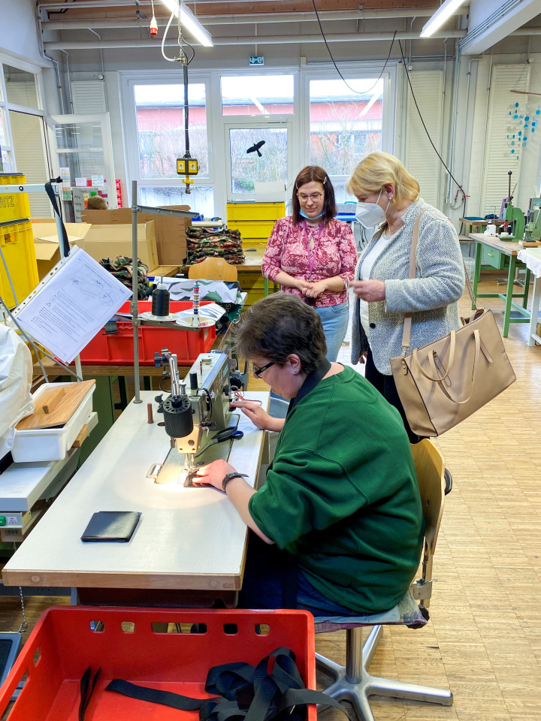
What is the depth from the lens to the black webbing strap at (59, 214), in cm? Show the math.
Edge pixels: (49, 180), (66, 257)
Actual span parallel to the image plane ~ 25.1 cm
Span in pixels = sqrt((66 - 49)**2 + (257 - 180)**2) = 79 px
Focal length ~ 580 px
Depth = focal length * actual span / span in pixels = 580 * 25.1 / 79 = 184.3 cm
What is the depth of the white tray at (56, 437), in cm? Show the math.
Edge pixels: (14, 460), (95, 381)
Actual span parallel to the image plane ~ 29.4 cm
Span in pixels = sqrt((95 - 14)**2 + (460 - 381)**2) = 113 px
Depth = focal length * actual span / span in pixels = 580 * 29.4 / 113 = 150.9 cm
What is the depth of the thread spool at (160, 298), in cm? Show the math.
Edge pixels: (161, 283), (160, 317)
Actual span parallel to the image plane ~ 9.9 cm
Span in pixels = sqrt((161 - 160)**2 + (317 - 283)**2) = 34 px
Depth = focal length * actual span / span in pixels = 580 * 9.9 / 34 = 168.9 cm
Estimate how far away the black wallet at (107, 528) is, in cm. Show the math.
Edge pixels: (81, 540), (141, 513)
Actual span parallel to the image plane ~ 14.8 cm
Span in pixels = sqrt((141 - 81)**2 + (540 - 513)**2) = 66 px
Depth = focal length * actual span / span in pixels = 580 * 14.8 / 66 = 130.1 cm
